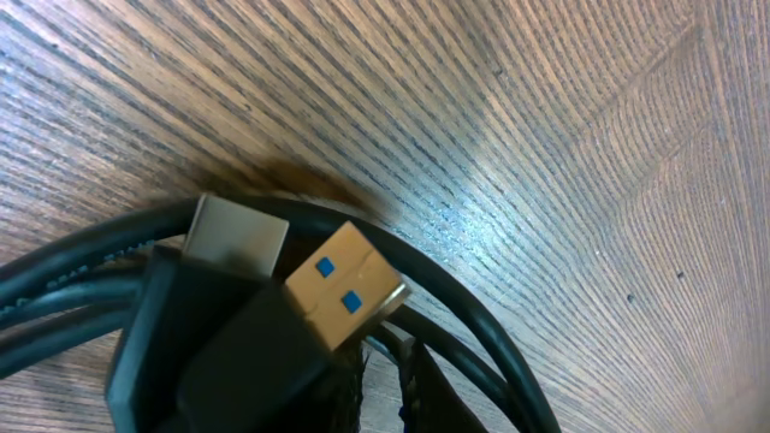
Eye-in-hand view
What left/right and up/down correction puts the plug @ x=345, y=288 dead ahead of the jaws?
A. left by 6mm, down by 33mm B. left by 6mm, up by 33mm

B

